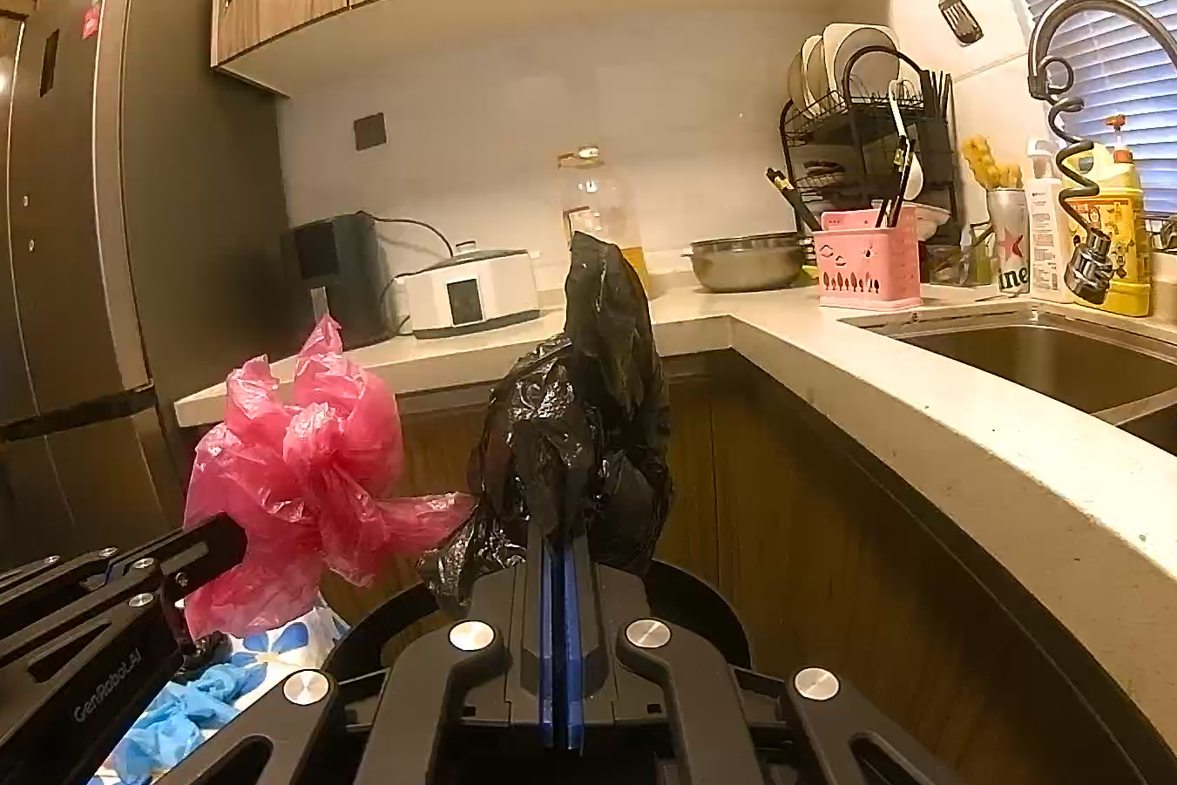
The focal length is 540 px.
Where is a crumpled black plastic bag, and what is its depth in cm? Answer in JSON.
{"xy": [592, 429], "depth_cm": 12.7}
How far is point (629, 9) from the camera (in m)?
1.080
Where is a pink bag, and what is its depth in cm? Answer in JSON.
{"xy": [305, 464], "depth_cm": 14.9}
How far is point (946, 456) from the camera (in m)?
0.219
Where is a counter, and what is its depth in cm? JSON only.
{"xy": [993, 457], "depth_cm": 17.9}
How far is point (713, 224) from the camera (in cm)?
123.2
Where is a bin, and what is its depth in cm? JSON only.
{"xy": [696, 597], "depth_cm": 28.6}
